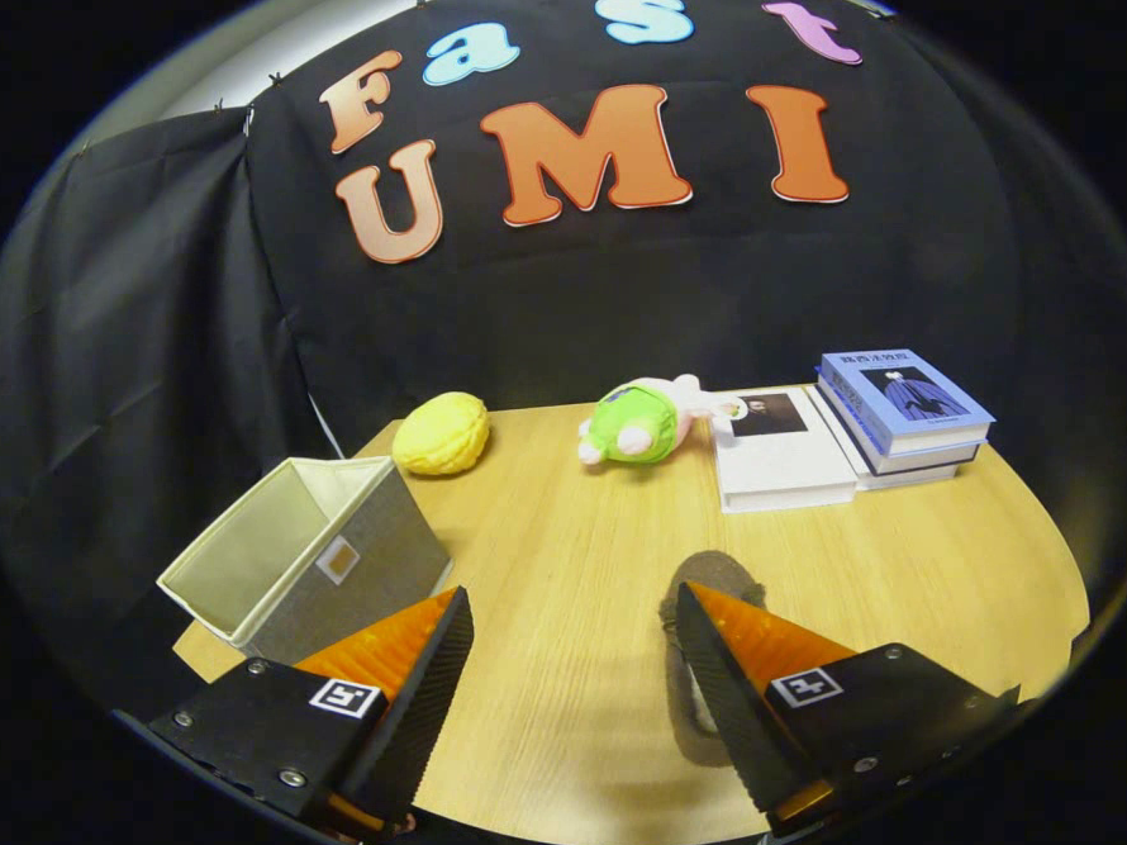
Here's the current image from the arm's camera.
How far is the grey storage box from where the picture was taken? A rough figure will do.
25 centimeters
The grey storage box at column 319, row 555 is how far from the brown fuzzy shoe at column 707, row 568? A rough figure will do.
29 centimeters
The yellow round plush less wide than 10 centimeters?
no
Give me the depth of the white book at column 787, row 470. A rough figure will do.
42 centimeters
